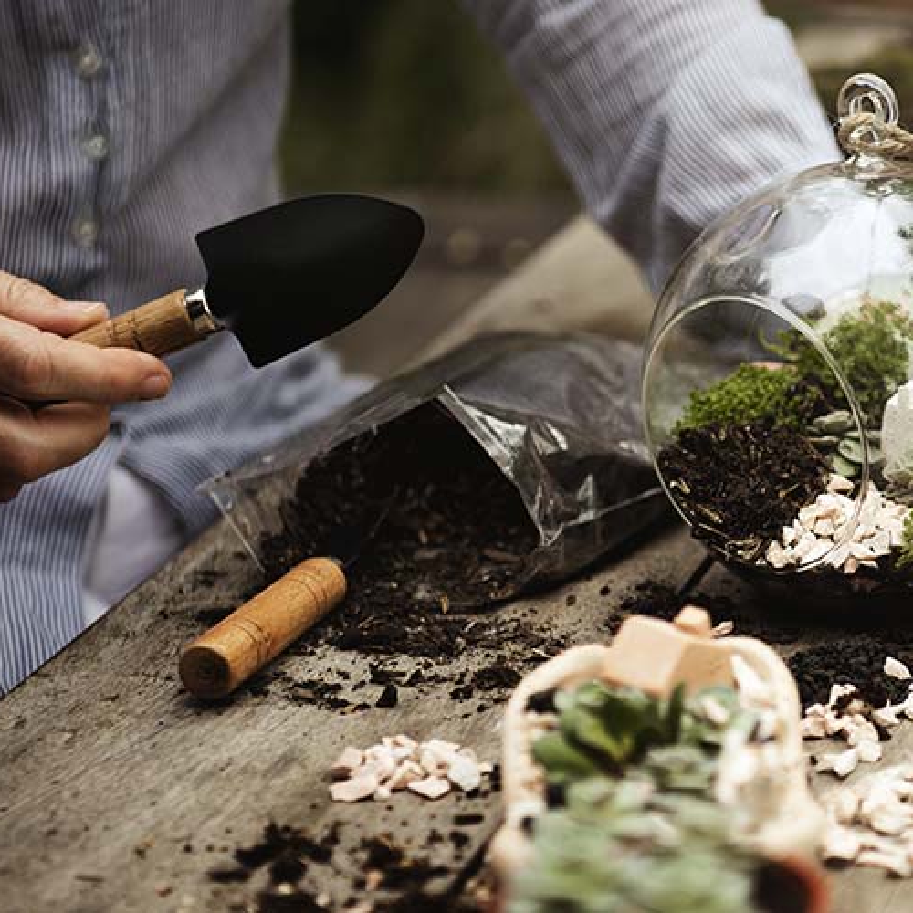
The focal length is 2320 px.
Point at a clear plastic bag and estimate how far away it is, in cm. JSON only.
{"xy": [517, 430], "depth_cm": 103.3}
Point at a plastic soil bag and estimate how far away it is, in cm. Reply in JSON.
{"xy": [461, 481], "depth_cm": 106.1}
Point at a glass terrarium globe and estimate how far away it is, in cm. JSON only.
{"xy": [877, 377], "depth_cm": 90.2}
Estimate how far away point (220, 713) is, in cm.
91.5
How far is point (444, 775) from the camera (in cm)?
86.1
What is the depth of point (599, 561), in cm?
103.0
